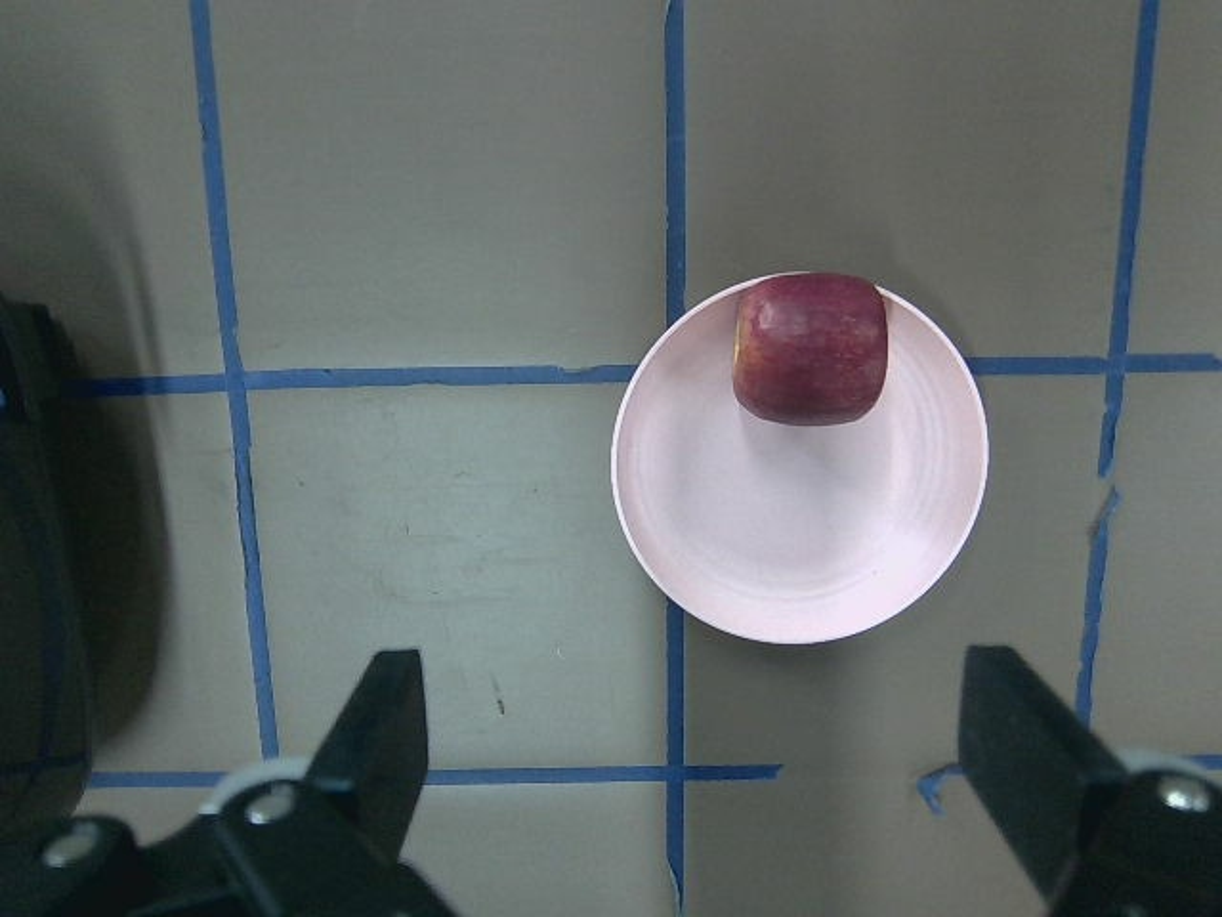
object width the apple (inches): 2.7
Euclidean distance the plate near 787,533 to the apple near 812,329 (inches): 5.5
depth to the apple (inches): 16.0
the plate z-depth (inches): 19.7
